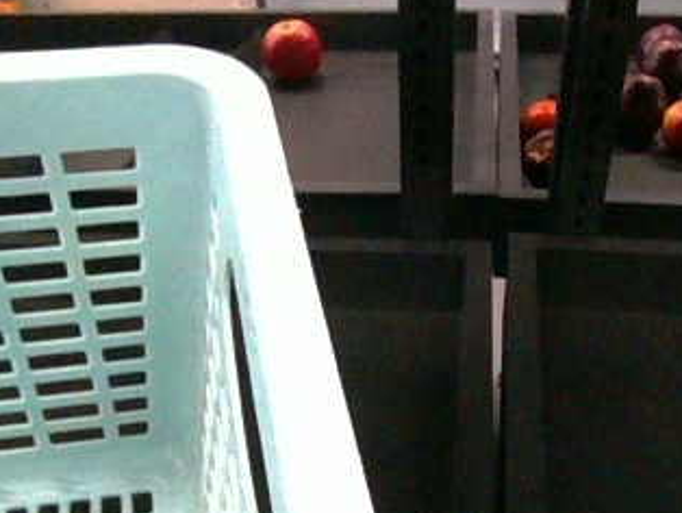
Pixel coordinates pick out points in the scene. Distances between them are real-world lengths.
(1) dist the point at (515, 409) to the point at (51, 257)?
Solution: ~43 centimeters.
(2) How far off is the point at (198, 120) from whoever took this picture?
Solution: ~30 centimeters.
(3) Q: distance between the point at (422, 207) and the point at (170, 294)?
Solution: ~56 centimeters.
(4) Work out how far the point at (329, 374) is from the camera's viewpoint.
Solution: ~20 centimeters.
(5) From this vantage point, how far off is the point at (350, 459)?
Solution: ~18 centimeters.
